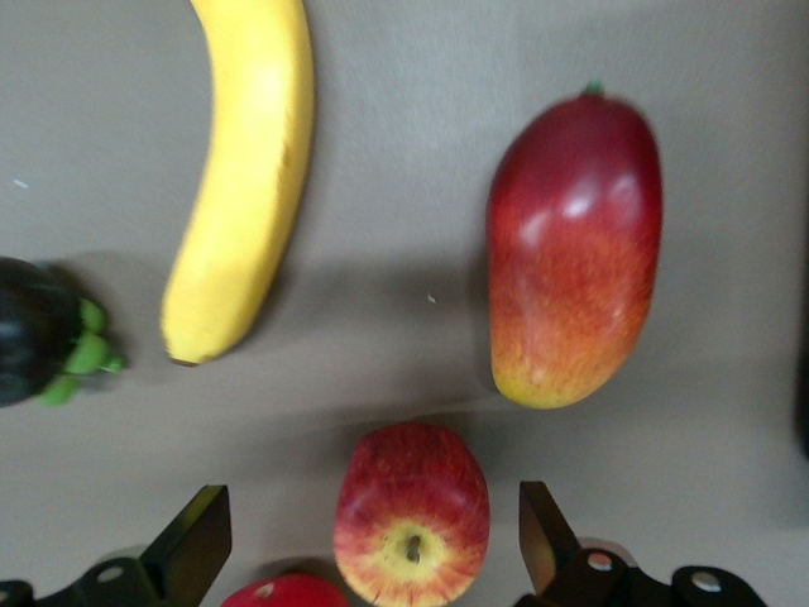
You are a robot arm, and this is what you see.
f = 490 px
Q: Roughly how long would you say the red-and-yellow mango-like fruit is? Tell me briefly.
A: 4.4 inches.
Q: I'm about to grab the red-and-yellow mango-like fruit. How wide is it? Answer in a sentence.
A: I'd estimate 2.3 inches.
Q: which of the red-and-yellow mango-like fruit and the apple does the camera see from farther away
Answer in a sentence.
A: The apple sits farther back.
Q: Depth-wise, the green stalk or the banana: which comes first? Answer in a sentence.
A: The closer one is the banana.
